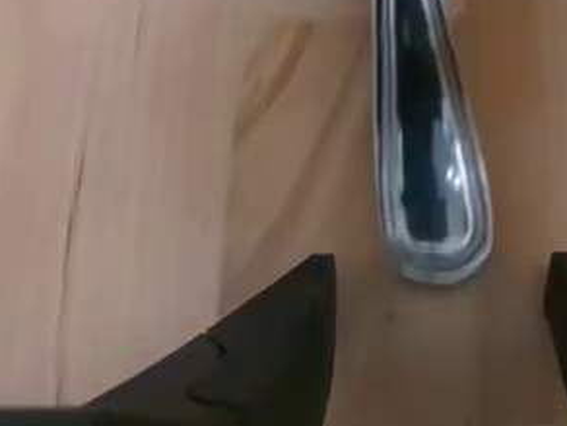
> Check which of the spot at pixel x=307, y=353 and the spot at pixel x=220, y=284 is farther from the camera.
spot at pixel x=220, y=284
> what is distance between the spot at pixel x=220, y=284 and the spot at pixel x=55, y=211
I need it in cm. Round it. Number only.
3
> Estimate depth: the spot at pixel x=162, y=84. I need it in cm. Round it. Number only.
13
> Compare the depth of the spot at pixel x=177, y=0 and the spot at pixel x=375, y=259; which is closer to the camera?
spot at pixel x=375, y=259
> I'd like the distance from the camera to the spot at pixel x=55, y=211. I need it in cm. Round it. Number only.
13
